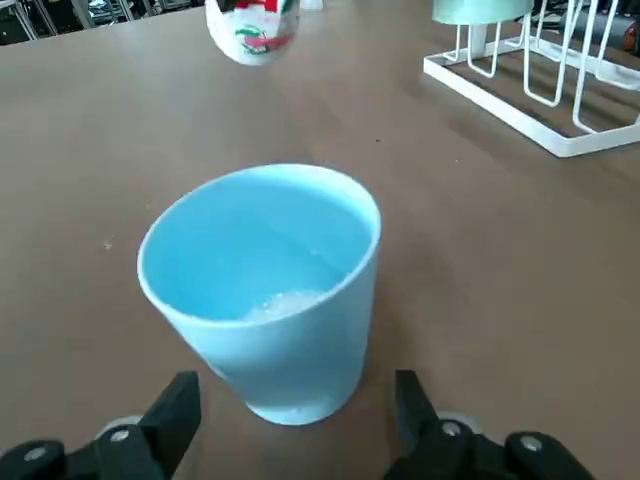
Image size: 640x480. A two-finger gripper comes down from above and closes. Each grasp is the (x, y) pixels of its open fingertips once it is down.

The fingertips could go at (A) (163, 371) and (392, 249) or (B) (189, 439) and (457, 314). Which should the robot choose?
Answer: A

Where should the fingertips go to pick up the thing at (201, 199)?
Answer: [[151, 328], [394, 253]]

